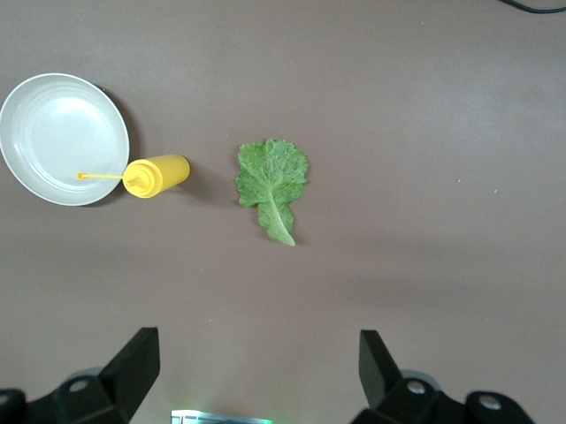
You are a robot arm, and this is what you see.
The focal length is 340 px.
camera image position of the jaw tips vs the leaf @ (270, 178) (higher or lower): lower
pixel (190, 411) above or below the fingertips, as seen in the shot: below
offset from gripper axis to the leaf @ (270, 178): 1 centimeter to the left / 7 centimeters up
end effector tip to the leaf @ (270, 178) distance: 39 centimeters
